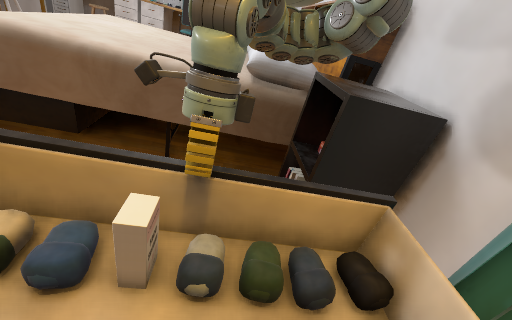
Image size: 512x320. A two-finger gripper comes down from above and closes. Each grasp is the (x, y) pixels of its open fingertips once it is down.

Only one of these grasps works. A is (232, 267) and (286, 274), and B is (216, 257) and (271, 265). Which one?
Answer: A

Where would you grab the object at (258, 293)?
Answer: [[234, 267], [285, 276]]

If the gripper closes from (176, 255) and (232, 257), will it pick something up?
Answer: Yes

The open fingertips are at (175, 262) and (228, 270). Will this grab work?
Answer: Yes

